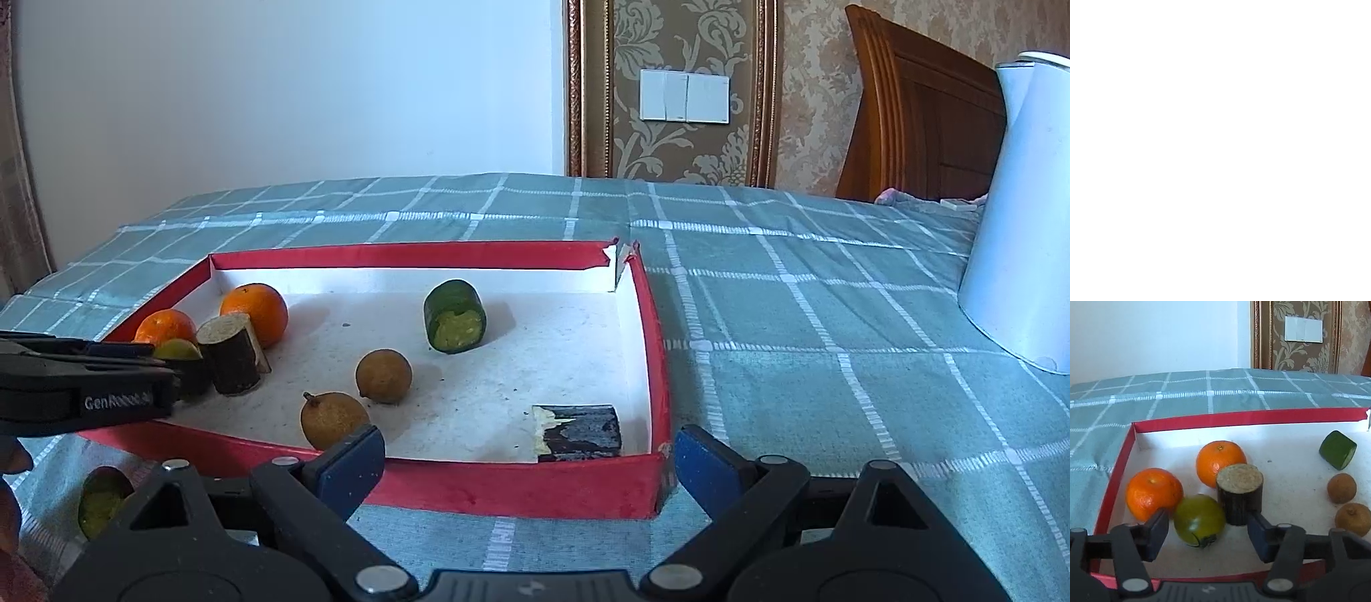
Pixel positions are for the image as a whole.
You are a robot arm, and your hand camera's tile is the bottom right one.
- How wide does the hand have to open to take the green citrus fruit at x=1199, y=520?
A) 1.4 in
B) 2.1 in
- A
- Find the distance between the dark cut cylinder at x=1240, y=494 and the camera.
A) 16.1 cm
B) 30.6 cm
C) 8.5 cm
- A
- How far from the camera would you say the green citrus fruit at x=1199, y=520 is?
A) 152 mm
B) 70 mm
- A
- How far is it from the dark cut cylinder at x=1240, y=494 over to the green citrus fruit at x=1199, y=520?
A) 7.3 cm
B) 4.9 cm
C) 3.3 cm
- C
